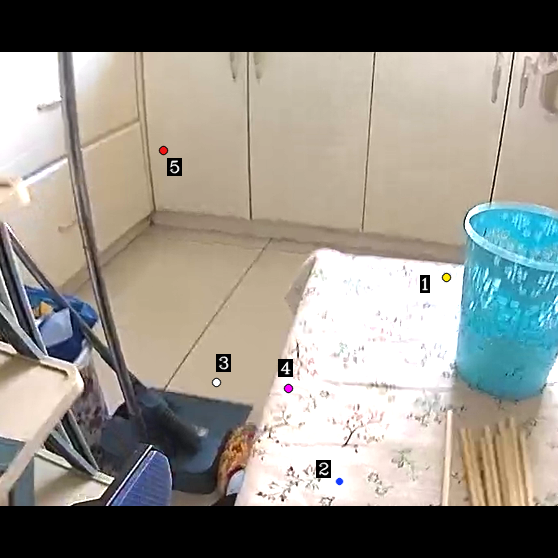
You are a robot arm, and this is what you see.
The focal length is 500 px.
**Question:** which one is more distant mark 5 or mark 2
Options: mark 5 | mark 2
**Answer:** mark 5

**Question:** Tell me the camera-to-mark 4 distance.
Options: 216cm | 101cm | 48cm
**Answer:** 48cm

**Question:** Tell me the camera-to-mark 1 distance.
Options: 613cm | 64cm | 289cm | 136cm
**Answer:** 64cm

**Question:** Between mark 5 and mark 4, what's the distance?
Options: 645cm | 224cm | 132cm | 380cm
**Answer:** 132cm

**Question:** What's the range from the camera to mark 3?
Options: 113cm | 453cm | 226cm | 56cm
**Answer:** 113cm

